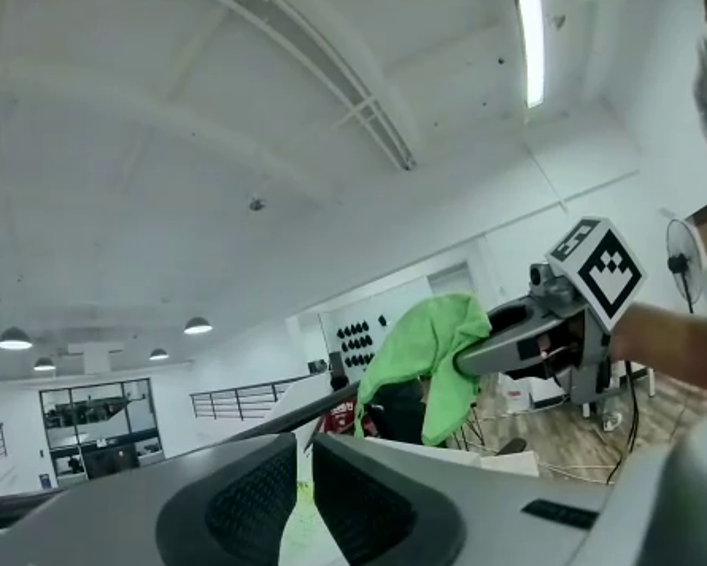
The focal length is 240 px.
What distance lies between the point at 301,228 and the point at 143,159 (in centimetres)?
259.7

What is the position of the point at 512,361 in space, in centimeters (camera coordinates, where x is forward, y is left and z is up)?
(20.9, -15.3, -6.9)

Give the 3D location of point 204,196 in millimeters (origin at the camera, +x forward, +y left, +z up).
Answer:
(2714, 1898, 1204)

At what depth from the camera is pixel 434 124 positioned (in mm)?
2883

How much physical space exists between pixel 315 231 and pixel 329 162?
118.7 cm

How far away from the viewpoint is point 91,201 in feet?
5.950

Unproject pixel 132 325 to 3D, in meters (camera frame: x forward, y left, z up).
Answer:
(4.270, 5.334, -0.918)

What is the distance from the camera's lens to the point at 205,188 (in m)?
2.622

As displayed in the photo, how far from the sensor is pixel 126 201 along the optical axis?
6.966 ft

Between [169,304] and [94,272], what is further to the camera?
[169,304]

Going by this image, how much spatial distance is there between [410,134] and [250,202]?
2088 millimetres

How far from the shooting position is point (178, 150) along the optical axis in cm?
198.8

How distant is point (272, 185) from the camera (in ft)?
10.073

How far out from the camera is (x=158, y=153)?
6.173 feet

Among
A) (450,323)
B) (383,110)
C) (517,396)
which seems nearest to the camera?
(450,323)

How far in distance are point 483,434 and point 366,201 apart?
3436 mm

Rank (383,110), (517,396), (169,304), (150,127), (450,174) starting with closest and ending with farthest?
(150,127), (383,110), (517,396), (450,174), (169,304)

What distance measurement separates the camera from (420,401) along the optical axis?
2.866ft

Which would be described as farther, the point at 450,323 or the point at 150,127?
the point at 150,127

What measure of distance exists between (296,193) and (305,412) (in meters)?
3.105

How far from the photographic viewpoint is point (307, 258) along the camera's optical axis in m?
4.006

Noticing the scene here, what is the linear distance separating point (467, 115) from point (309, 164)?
216.5cm

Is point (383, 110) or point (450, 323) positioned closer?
point (450, 323)
